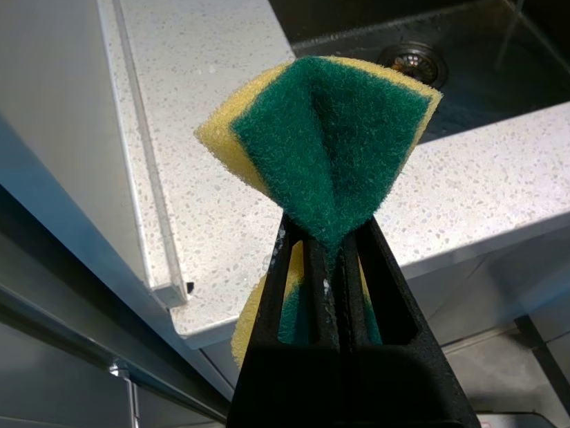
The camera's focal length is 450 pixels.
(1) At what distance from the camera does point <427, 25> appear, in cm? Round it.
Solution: 80 centimeters
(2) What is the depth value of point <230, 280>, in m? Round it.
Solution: 0.33 meters
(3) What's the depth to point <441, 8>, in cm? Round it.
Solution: 80 centimeters
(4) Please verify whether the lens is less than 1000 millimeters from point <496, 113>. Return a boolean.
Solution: true
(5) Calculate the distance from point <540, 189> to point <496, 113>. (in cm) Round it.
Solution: 38 centimeters
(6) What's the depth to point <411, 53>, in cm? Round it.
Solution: 77 centimeters
